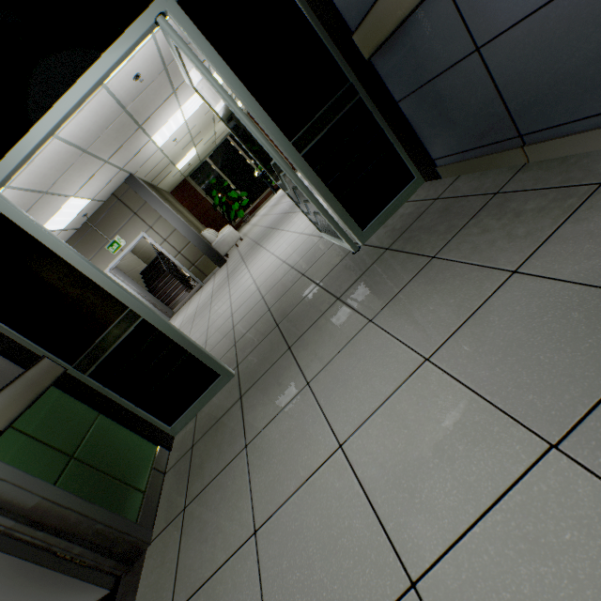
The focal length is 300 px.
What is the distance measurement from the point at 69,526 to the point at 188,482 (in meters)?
0.59

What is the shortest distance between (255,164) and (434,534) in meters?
15.5

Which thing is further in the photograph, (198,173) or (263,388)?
(198,173)

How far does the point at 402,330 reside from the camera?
1.45 metres

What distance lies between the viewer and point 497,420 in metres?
0.89

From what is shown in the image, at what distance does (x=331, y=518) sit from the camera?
1.04 meters

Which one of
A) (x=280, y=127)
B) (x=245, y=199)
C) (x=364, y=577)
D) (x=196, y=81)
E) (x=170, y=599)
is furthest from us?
(x=245, y=199)

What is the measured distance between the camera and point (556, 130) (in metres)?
1.45

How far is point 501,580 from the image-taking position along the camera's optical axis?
66 cm

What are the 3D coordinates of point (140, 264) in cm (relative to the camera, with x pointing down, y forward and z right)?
(-163, 1352, -721)

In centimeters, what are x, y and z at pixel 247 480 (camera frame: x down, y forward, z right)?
(89, 150, -26)

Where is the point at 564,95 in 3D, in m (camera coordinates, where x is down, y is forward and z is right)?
(-0.89, 1.31, 1.15)

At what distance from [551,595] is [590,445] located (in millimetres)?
327

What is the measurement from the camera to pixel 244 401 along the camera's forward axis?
2.09 metres

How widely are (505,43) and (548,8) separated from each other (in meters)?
0.20

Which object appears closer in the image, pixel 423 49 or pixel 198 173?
pixel 423 49

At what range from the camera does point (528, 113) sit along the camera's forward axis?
4.87 ft

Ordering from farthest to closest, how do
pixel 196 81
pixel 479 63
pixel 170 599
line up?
pixel 196 81 > pixel 479 63 > pixel 170 599

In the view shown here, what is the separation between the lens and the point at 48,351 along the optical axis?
216cm

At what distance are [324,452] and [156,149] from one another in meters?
8.99

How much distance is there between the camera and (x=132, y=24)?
180 cm

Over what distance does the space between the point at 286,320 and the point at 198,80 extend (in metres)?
2.00

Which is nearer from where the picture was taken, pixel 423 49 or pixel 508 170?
pixel 423 49
